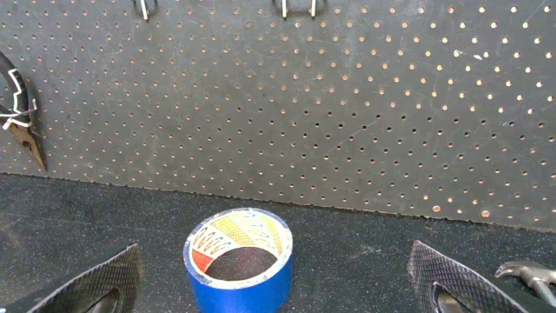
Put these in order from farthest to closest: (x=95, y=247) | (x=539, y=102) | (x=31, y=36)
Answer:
(x=31, y=36) → (x=95, y=247) → (x=539, y=102)

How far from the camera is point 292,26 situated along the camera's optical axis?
283mm

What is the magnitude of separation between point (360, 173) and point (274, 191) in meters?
0.107

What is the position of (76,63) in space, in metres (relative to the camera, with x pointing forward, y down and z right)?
(0.345, -0.117, -0.245)

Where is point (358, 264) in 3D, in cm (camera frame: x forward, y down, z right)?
(27.8, 10.3, 8.0)

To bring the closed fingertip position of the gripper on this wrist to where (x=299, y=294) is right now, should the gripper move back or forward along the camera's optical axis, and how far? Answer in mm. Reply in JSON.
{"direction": "forward", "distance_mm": 153}

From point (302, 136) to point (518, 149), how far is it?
0.713ft

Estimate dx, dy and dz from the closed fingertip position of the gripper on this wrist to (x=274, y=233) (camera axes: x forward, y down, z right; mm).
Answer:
(170, 40, -2)

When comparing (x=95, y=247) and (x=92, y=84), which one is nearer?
(x=95, y=247)

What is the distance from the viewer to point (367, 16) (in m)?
0.266

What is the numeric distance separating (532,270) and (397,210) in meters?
0.125

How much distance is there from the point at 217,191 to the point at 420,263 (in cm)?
30.7

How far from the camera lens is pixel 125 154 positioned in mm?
380

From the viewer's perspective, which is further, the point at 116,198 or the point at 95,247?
the point at 116,198

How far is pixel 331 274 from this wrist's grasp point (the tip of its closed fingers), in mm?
194

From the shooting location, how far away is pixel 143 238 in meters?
0.313

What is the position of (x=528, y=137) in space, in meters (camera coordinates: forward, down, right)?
(0.278, -0.021, 0.248)

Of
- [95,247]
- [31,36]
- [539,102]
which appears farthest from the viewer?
[31,36]

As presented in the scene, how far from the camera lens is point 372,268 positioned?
27.3cm

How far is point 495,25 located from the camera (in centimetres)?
24.9

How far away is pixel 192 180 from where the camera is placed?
374 mm

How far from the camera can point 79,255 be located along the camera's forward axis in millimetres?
295

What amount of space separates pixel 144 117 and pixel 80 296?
322mm

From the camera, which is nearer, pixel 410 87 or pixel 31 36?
pixel 410 87

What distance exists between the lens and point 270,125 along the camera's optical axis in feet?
1.067

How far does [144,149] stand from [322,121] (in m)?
0.233

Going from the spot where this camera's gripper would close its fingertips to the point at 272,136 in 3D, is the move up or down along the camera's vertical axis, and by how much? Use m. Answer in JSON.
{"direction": "up", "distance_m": 0.057}
